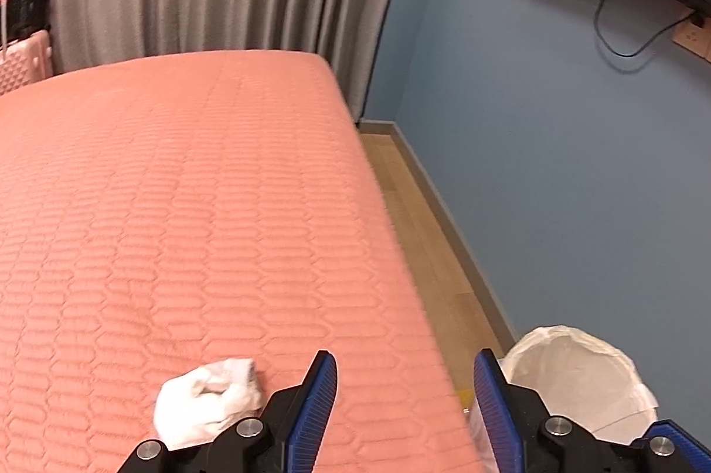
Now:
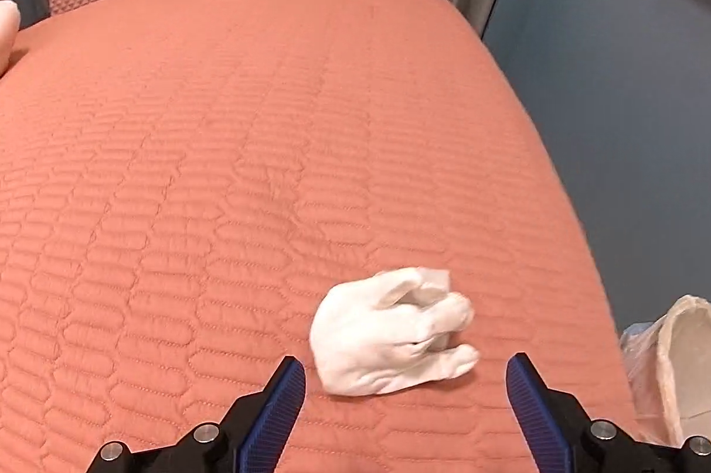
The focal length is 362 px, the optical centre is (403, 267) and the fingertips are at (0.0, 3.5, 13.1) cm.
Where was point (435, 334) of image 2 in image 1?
[230, 414]
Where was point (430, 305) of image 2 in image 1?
[223, 393]
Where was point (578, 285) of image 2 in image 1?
[398, 344]
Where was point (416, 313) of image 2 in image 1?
[216, 399]
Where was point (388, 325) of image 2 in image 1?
[201, 409]
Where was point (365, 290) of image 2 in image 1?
[183, 384]
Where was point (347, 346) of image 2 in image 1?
[178, 426]
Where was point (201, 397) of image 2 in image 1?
[100, 467]
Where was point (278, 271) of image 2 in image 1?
[139, 369]
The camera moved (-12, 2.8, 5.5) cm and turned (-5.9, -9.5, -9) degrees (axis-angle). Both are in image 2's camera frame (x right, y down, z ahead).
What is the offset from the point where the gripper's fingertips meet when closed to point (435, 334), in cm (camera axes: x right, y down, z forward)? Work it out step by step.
Match in image 1: (230, 414)
Lens distortion: too large to triangulate
Depth: about 20.5 cm
Right of the camera = (x - centre x) * depth / focal length = (435 - 403) * 20.5 / 362 = 1.8 cm
Down from the camera = (y - centre y) * depth / focal length = (334 - 267) * 20.5 / 362 = 3.8 cm
Offset = (right, down, depth) - fingertips = (1.8, 3.8, 20.5) - (0.0, 3.5, 13.1) = (1.8, 0.3, 7.4) cm
Is that point where the fingertips would close? no
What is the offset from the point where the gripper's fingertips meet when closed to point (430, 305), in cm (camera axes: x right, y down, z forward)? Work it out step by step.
Match in image 1: (223, 393)
Lens distortion: too large to triangulate
Depth: about 20.5 cm
Right of the camera = (x - centre x) * depth / focal length = (430 - 403) * 20.5 / 362 = 1.5 cm
Down from the camera = (y - centre y) * depth / focal length = (305 - 267) * 20.5 / 362 = 2.2 cm
Offset = (right, down, depth) - fingertips = (1.5, 2.2, 20.5) - (0.0, 3.5, 13.1) = (1.5, -1.3, 7.4) cm
Is that point where the fingertips would close? no
